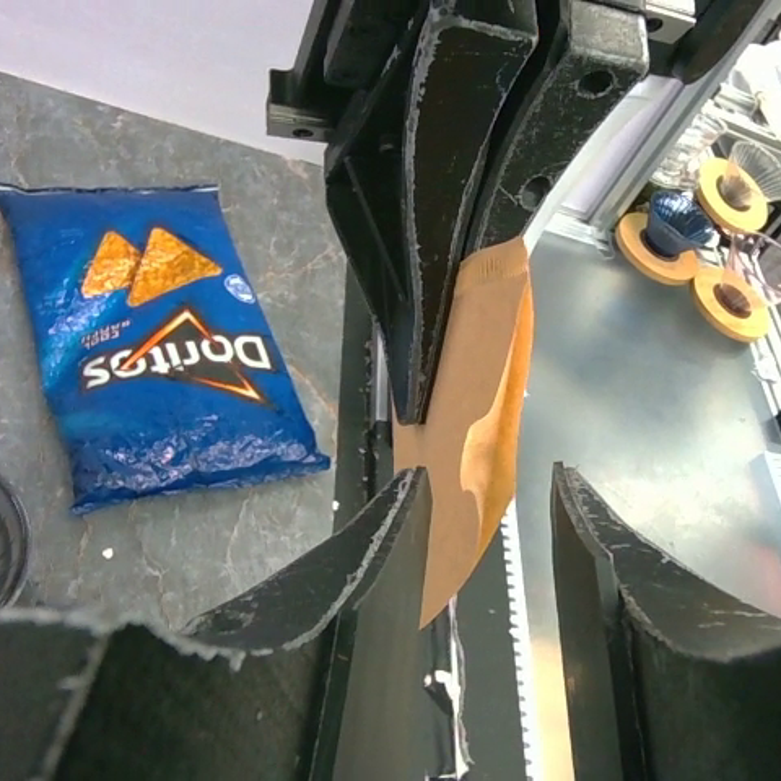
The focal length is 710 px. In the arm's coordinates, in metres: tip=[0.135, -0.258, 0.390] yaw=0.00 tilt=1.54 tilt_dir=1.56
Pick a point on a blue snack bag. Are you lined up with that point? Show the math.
Blue snack bag: at (171, 397)
Going straight down, the gripper lands at: (256, 778)
Error right in the image ≈ -0.110 m
Error up in the image ≈ 0.226 m
Image right, in the arm's axes = (cos(yaw), sin(yaw)) = (cos(0.00), sin(0.00)) = (1.000, 0.000)
Image up, in the arm's axes = (-sin(yaw), cos(yaw)) = (0.000, 1.000)
Move = error right · image right + error up · image up = -0.110 · (1.000, 0.000) + 0.226 · (0.000, 1.000) = (-0.110, 0.226) m
New position = tip + move = (0.135, -0.258) + (-0.110, 0.226) = (0.025, -0.032) m
Length of the move = √((-0.110)² + 0.226²) = 0.251 m
Lined up (within 0.02 m)? 0.251 ≥ 0.02, so no
